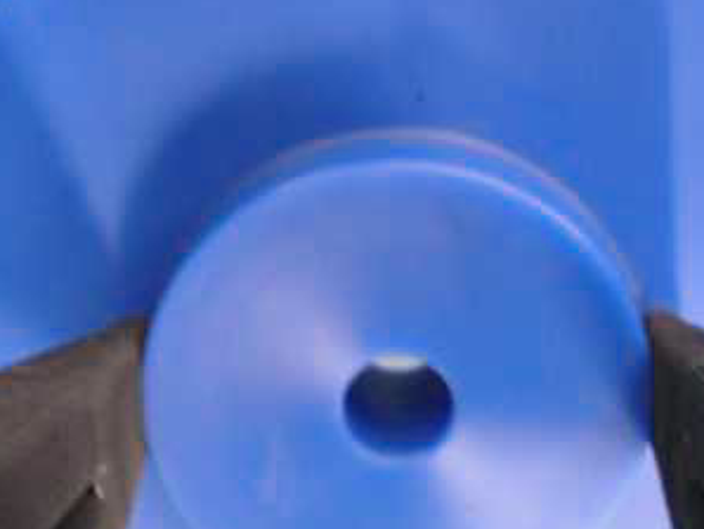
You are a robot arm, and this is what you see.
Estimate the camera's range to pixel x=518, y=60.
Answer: The camera is 6.3 inches from pixel x=518, y=60.
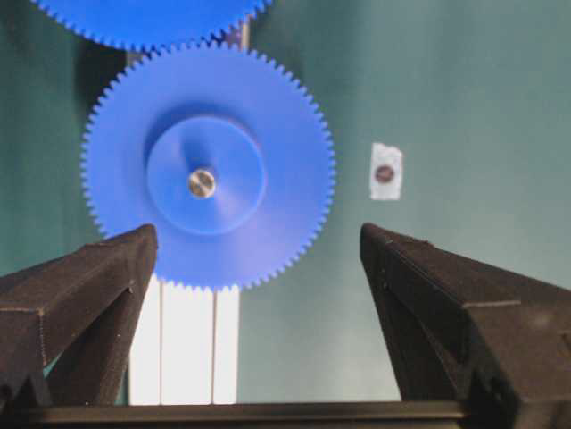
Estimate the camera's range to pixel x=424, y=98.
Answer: The camera is 12.7 inches from pixel x=424, y=98.
